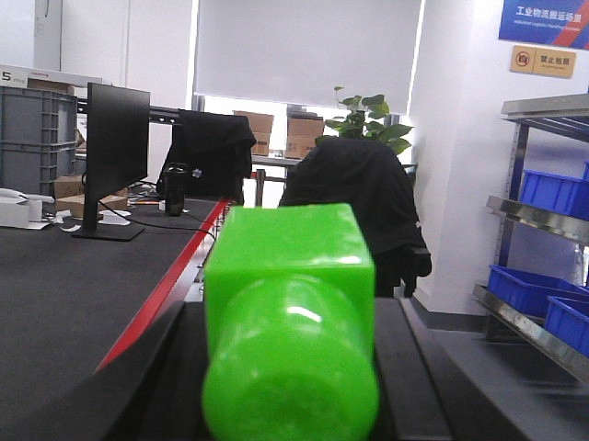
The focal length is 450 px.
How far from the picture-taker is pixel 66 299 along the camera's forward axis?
3.000 ft

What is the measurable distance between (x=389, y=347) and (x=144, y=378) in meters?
0.047

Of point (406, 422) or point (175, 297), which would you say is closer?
point (406, 422)

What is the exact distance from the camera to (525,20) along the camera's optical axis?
8.144 ft

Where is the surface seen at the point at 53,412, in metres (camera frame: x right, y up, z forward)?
(-0.035, -0.033, 0.072)

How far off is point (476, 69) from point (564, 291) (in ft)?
3.991

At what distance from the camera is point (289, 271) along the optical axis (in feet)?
0.281

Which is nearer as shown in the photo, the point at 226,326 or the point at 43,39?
the point at 226,326

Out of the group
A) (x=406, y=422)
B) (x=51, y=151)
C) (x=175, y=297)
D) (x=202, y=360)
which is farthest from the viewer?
(x=51, y=151)

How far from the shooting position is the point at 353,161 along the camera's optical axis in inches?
81.56

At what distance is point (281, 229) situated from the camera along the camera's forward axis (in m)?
0.101

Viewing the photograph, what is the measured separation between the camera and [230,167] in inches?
84.82

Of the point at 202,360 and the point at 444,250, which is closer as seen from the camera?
the point at 202,360

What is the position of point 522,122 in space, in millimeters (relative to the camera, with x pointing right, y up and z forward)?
(1264, 411, 2422)

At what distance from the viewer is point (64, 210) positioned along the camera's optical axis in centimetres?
154.6

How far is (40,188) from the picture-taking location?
1.750 m

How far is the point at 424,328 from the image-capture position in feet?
0.339

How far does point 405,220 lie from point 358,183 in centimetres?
26.4

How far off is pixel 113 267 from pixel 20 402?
0.558 metres

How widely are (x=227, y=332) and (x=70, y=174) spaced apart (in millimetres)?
2131

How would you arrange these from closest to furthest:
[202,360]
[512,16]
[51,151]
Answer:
[202,360] < [51,151] < [512,16]

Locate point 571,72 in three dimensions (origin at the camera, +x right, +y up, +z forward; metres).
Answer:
(1.573, 0.698, 2.494)

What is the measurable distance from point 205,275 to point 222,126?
2024 mm
